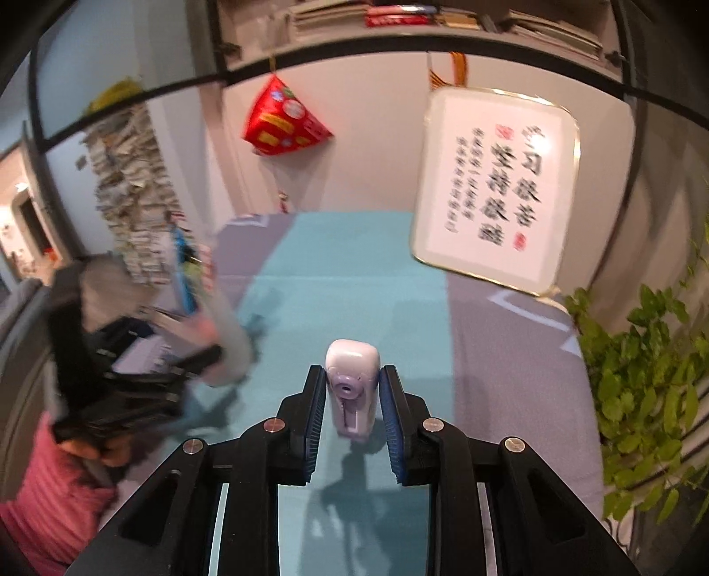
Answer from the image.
Between the spot at x=325, y=230 and the correction tape seen at x=352, y=391, the more distant from the lens is the spot at x=325, y=230.
Out of the spot at x=547, y=319 and the spot at x=407, y=74, the one further from the camera is the spot at x=407, y=74.
The scene depth at the spot at x=462, y=175 is 28.3 cm.
Between the spot at x=476, y=179 and the spot at x=148, y=458, the one lying at greater depth is the spot at x=476, y=179.
From the lens, the spot at x=216, y=405 is about 23.1 cm away.
A string stretched from the correction tape seen at x=352, y=391 to the spot at x=476, y=179 would measure 28.4 cm.
Measured point to point, the spot at x=407, y=74 and the spot at x=547, y=319 are 52.9 cm apart.
